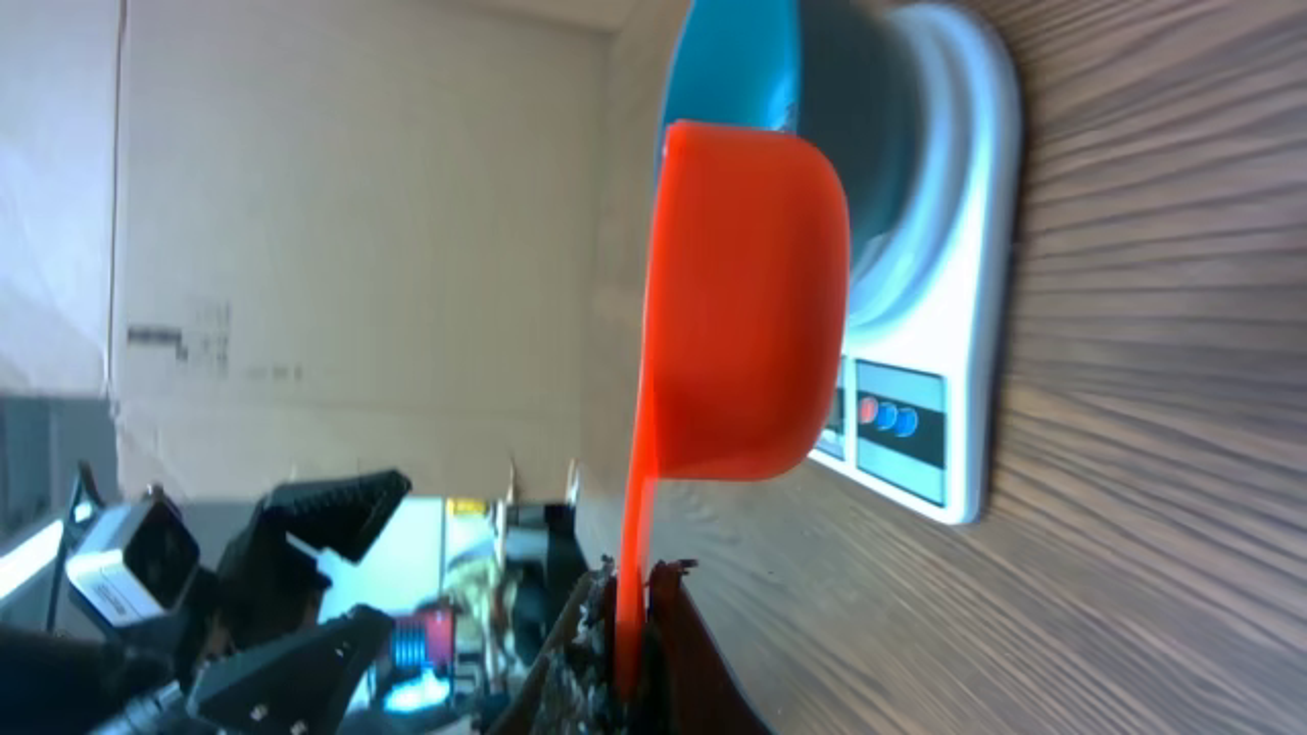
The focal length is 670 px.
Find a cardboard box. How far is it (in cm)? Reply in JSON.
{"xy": [360, 135], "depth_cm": 96.8}
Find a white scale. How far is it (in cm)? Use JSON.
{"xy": [905, 437], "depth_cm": 29.0}
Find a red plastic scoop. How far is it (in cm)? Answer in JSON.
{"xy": [746, 292], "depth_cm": 9.3}
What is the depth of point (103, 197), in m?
0.919
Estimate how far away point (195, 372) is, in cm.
100.0
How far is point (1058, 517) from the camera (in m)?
0.235
